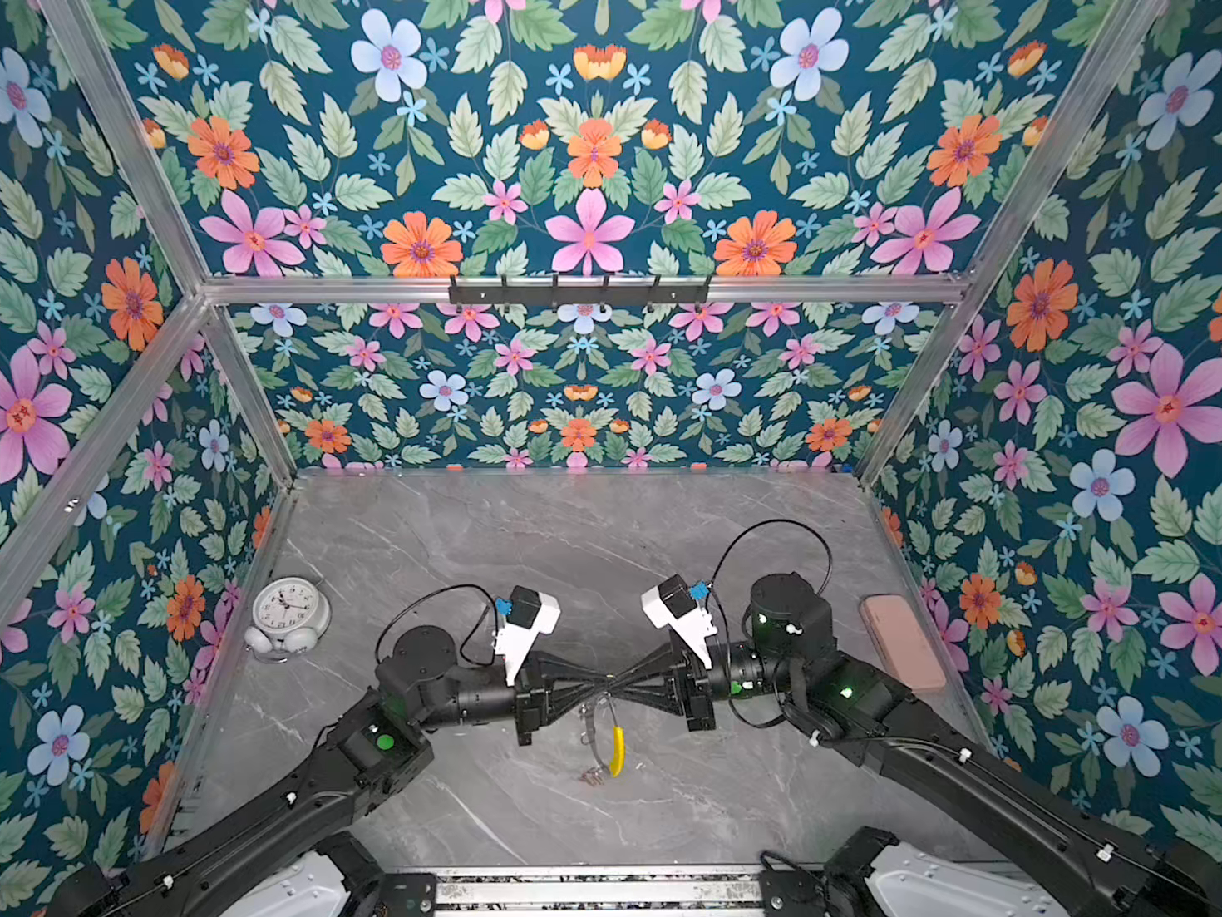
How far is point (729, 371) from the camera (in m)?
1.095
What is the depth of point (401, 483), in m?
1.220
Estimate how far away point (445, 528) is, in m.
1.150
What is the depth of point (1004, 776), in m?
0.473
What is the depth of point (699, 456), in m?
1.245
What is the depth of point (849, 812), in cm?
83.2
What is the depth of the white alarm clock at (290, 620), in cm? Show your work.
Edges: (275, 661), (304, 578)
True size ≈ 13.7 cm
Size in the image = sqrt((304 - 275)^2 + (661 - 578)^2) = 88 px
Focal length ≈ 610 px
Depth = focal length * true size / size in the image = 610 * 13.7 / 88 = 95.0 cm
